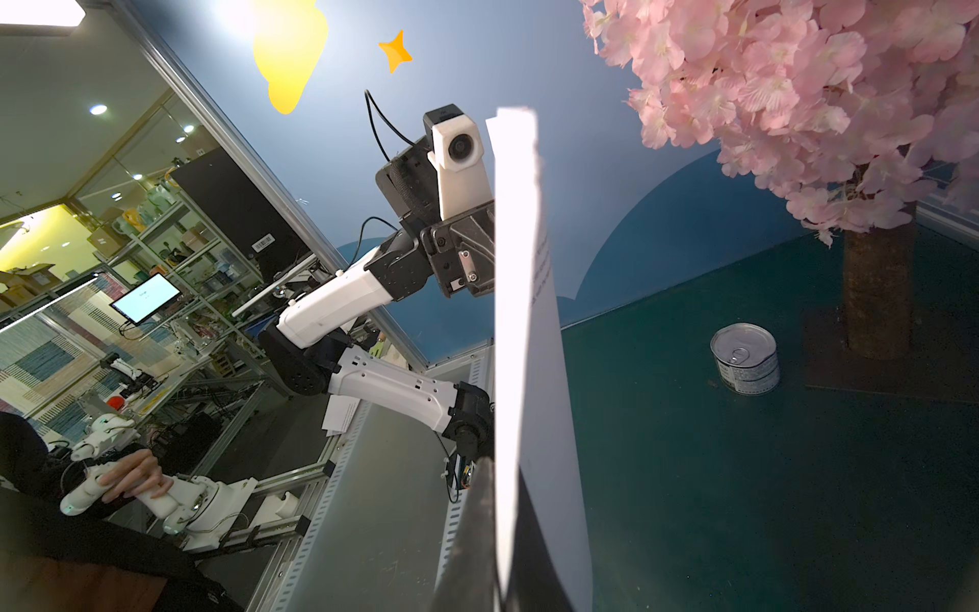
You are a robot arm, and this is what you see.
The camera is 52 centimeters above the tabletop.
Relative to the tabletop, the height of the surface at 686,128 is 39 centimeters.
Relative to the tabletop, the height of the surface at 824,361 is 0 centimeters.
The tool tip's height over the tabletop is 44 centimeters.
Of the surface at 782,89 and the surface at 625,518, the surface at 625,518 is lower.
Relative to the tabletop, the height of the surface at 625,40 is 49 centimeters.
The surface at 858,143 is 33 centimeters above the tabletop.
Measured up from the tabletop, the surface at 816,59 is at 42 centimeters.
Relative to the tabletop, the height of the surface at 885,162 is 31 centimeters.
